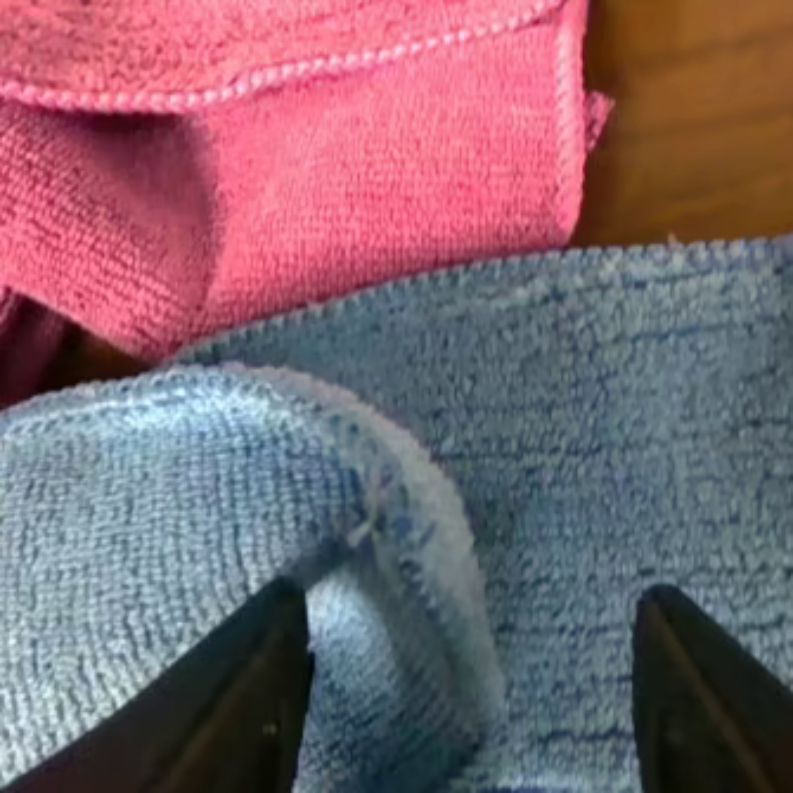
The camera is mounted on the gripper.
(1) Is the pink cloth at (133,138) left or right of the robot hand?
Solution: left
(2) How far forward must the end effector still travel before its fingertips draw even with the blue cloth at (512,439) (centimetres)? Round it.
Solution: around 3 cm
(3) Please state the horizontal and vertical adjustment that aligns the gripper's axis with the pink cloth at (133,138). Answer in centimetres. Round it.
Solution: left by 6 cm, up by 5 cm
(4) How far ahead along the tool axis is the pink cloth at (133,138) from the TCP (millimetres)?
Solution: around 68 mm
